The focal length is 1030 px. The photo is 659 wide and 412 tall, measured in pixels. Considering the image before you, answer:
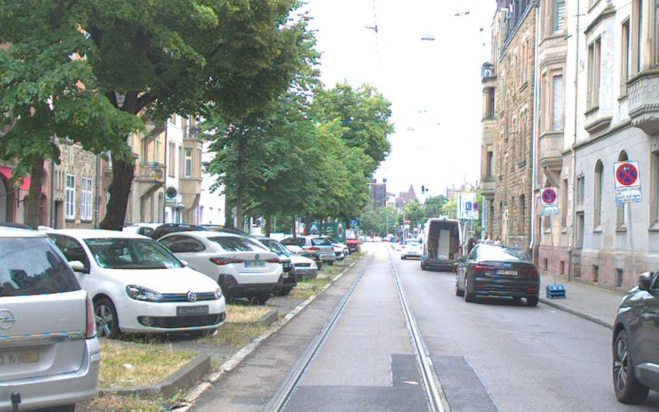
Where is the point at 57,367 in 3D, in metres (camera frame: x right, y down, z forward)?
(-1.77, 1.01, 6.87)

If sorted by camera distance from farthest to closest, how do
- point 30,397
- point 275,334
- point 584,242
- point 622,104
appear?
point 584,242, point 622,104, point 275,334, point 30,397

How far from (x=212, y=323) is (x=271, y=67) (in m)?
5.98

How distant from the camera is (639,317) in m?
9.43

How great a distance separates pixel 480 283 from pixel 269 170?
751cm

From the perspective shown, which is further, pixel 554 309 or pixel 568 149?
pixel 568 149

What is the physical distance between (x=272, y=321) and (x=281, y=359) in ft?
14.5

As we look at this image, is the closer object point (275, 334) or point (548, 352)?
point (548, 352)

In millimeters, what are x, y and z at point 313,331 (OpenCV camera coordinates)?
(-254, 1908, 16456)

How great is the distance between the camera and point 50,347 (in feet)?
22.5

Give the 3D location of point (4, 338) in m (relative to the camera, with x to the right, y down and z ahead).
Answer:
(-2.04, 0.80, 6.63)

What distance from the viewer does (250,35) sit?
58.4 feet

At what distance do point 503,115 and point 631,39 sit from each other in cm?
3189

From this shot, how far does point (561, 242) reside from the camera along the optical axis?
39678mm

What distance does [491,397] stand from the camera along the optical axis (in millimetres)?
9720

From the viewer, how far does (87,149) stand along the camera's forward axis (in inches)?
475

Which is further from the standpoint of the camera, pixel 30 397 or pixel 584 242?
pixel 584 242

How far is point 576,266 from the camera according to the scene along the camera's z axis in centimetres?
3652

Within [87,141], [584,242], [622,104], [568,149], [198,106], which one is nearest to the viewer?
[87,141]

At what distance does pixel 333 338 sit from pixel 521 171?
118 feet

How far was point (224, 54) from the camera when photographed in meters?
20.5

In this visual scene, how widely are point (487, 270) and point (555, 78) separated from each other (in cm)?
1711

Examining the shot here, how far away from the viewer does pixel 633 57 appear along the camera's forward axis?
26.3 metres
